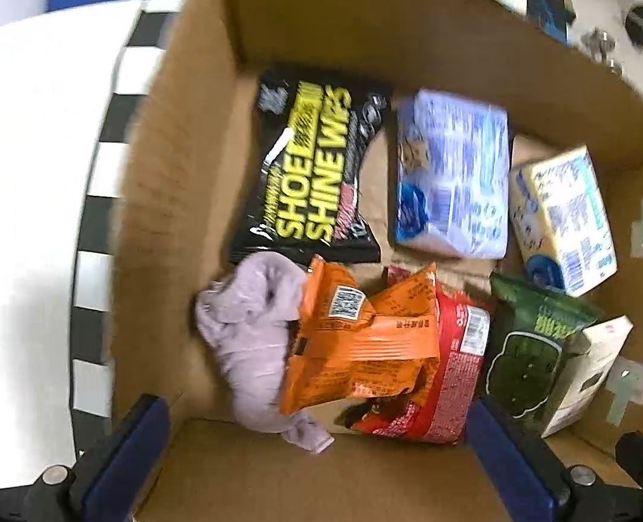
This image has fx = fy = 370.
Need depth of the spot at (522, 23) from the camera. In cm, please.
approx. 15.8 cm

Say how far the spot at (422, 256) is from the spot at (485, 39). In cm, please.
approx. 15.2 cm

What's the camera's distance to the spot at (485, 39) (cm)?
approx. 18.3 cm

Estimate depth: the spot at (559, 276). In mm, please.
approx. 215 mm

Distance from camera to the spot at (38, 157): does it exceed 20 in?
no

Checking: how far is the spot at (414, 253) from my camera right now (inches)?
approx. 9.4 in

